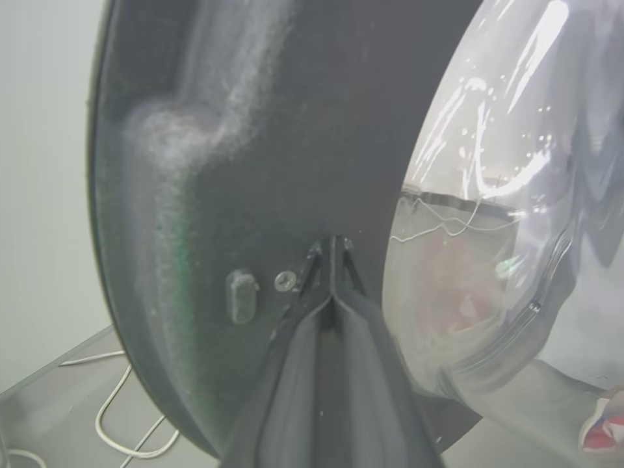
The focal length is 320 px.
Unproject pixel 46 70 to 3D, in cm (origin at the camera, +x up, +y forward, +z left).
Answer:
(24.3, 48.7, 39.4)

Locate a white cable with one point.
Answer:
(99, 416)

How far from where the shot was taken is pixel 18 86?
463mm

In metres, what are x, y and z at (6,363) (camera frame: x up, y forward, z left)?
(-0.223, 0.577, 0.525)

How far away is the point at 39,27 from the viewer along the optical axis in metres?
0.462

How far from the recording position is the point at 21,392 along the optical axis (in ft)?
2.120

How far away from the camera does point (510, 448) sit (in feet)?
1.604

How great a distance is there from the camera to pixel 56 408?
625 mm

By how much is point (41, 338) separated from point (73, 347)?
77mm

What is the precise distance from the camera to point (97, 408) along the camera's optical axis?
2.058 feet

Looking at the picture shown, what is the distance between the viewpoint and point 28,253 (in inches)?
21.81

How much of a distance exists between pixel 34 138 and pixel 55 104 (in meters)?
0.062

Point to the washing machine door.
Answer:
[225, 162]

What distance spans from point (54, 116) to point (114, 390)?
0.512 m

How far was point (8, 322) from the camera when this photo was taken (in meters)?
0.561
